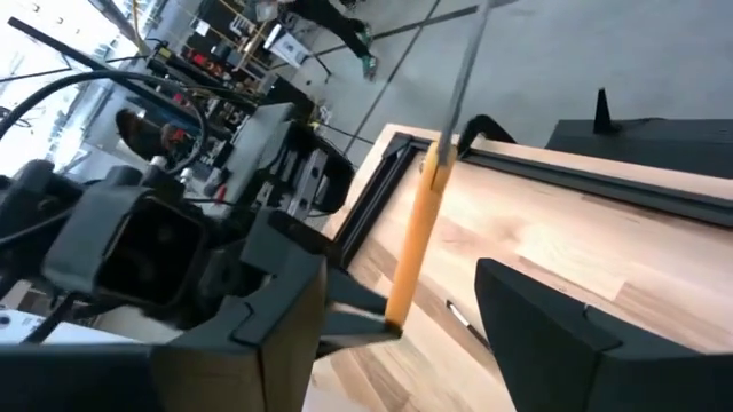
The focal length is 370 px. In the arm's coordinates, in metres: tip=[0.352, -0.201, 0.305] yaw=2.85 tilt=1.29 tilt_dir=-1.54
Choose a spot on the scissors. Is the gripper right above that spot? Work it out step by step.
Scissors: pixel (414, 234)
Going straight down, the gripper lands: below the image
Error right in the image ≈ -0.001 m
Error up in the image ≈ 0.020 m
Image right, in the arm's axes = (cos(yaw), sin(yaw)) = (cos(2.85), sin(2.85)) = (-0.958, 0.287)
Image up, in the arm's axes = (-sin(yaw), cos(yaw)) = (-0.287, -0.958)
Move = error right × image right + error up × image up = -0.001 × (-0.958, 0.287) + 0.020 × (-0.287, -0.958) = (-0.005, -0.019) m
Target = tip + move = (0.352, -0.201) + (-0.005, -0.019) = (0.347, -0.220) m
Distance to move = √((-0.005)² + (-0.019)²) = 0.01965 m
Lined up (within 0.02 m)? 0.01965 < 0.02, so yes
